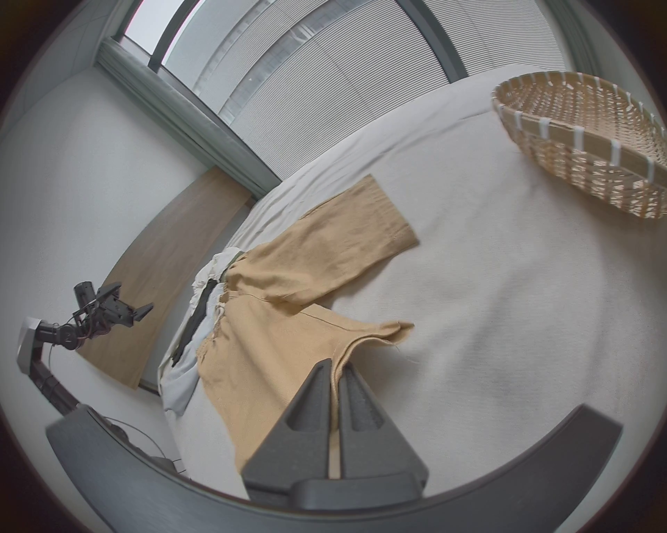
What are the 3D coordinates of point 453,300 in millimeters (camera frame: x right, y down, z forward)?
(94, 26, 123)

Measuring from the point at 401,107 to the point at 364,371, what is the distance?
3.596 ft

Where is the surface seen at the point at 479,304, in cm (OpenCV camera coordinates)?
(10.7, 2.8, 10.7)

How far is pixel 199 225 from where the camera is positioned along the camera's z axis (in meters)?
0.98

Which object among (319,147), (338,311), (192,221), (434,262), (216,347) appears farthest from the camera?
(319,147)

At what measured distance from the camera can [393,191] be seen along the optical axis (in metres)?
0.27

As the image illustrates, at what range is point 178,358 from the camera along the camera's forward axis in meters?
0.40

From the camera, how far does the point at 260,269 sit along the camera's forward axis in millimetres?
364

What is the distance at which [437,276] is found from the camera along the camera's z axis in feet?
0.47

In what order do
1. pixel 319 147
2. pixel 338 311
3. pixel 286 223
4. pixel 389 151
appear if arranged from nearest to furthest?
1. pixel 338 311
2. pixel 389 151
3. pixel 286 223
4. pixel 319 147

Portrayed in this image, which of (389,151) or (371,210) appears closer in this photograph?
(371,210)

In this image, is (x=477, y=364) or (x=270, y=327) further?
(x=270, y=327)

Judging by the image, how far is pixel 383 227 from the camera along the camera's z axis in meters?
0.23

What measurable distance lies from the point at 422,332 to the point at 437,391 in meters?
0.05

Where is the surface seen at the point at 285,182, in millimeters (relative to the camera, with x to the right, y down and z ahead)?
(-330, -590, 1162)

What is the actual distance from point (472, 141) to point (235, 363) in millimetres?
516

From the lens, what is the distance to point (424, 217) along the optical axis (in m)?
0.19

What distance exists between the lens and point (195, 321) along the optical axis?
0.47 metres

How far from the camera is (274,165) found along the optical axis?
1260 mm

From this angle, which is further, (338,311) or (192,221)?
(192,221)

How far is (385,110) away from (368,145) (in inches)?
26.33

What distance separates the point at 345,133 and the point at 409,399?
1.32m

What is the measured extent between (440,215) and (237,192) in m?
1.49
